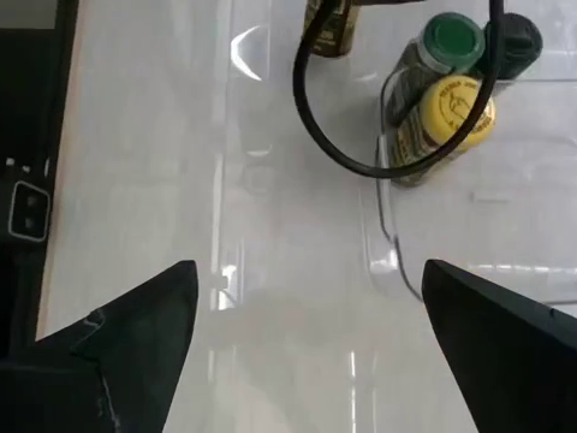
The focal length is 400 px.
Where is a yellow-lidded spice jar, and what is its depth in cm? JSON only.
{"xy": [433, 122], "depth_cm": 25.8}
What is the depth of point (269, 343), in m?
0.328
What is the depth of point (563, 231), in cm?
36.2
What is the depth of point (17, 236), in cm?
29.6
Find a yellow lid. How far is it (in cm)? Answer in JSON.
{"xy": [448, 98], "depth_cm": 25.8}
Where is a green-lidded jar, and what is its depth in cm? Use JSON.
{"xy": [444, 53], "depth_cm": 27.4}
